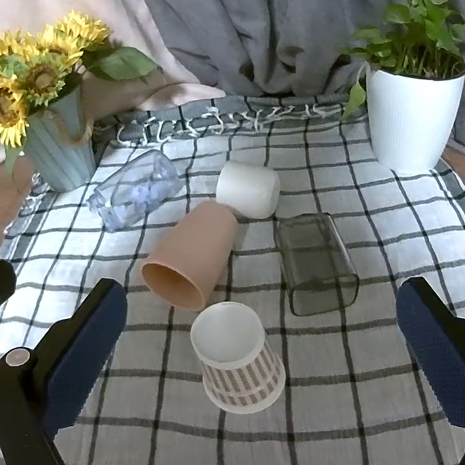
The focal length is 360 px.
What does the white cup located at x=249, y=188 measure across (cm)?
7.5 cm
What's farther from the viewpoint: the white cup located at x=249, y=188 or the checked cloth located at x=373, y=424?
The white cup
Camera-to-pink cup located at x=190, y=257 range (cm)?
33.4 cm
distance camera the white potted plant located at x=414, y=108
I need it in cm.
42.1 cm
